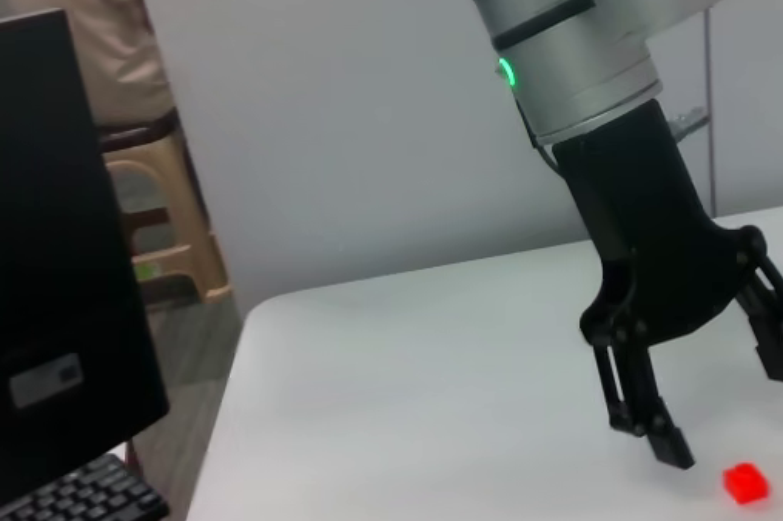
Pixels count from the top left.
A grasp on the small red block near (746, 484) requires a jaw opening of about 18 millimetres.
